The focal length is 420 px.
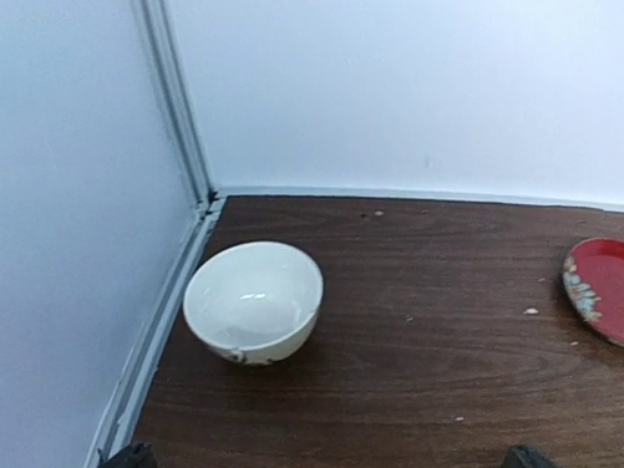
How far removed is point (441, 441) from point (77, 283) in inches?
13.42

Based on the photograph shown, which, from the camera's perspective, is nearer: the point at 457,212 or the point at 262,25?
the point at 262,25

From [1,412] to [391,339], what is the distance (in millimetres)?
336

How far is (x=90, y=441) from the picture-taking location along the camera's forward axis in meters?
0.32

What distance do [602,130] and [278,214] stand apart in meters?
0.43

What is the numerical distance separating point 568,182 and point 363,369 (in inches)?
15.25

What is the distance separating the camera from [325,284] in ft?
1.40

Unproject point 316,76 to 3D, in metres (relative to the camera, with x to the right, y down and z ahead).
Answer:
(0.005, -0.184, 0.467)

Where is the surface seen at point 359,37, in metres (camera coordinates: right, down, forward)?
(0.051, -0.218, 0.429)

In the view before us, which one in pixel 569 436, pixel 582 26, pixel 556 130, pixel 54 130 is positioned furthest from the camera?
pixel 556 130

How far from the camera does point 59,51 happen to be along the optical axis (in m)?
0.30

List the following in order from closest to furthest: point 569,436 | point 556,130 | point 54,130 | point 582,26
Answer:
point 569,436
point 54,130
point 582,26
point 556,130

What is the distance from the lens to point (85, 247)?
0.35m

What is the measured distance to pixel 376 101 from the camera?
47.7 cm

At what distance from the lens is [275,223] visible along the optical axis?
50.6cm

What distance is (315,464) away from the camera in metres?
0.29

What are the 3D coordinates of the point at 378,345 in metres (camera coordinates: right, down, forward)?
(0.060, 0.101, 0.366)

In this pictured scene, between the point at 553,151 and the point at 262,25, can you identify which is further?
the point at 553,151

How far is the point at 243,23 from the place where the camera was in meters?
0.43

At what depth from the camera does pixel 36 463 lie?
255 millimetres

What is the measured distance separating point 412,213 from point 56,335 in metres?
0.41

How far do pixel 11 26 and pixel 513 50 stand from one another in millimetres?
485
